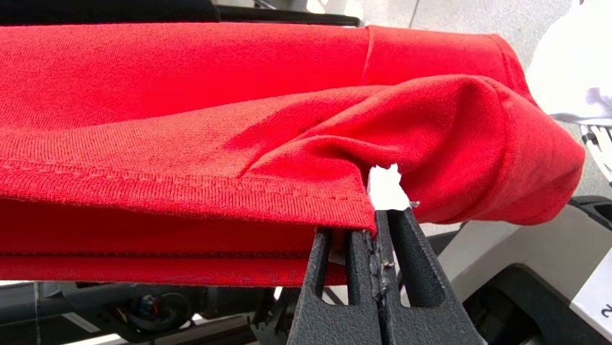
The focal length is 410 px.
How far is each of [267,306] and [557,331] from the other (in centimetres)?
35.7

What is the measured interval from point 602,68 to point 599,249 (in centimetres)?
19.1

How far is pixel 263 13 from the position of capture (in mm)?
967

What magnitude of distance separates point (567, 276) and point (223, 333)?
3.232ft

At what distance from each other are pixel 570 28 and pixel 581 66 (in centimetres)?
3.6

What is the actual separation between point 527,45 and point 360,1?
1.611 feet

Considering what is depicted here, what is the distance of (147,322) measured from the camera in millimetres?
475

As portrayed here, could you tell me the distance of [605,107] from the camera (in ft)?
1.010

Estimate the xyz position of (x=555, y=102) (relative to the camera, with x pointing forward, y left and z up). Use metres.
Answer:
(0.326, -0.204, 0.057)

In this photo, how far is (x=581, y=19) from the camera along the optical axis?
0.314 metres

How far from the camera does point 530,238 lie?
1.465ft

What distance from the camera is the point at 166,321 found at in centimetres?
48.4

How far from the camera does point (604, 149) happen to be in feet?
1.022

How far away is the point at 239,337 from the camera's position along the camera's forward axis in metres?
1.200

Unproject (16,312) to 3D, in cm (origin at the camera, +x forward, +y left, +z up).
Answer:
(40.1, 27.9, -13.5)

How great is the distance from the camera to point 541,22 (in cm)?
65.9

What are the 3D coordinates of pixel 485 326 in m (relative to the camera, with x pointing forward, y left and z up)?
(0.543, -0.249, -0.214)

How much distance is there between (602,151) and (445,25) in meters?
0.592
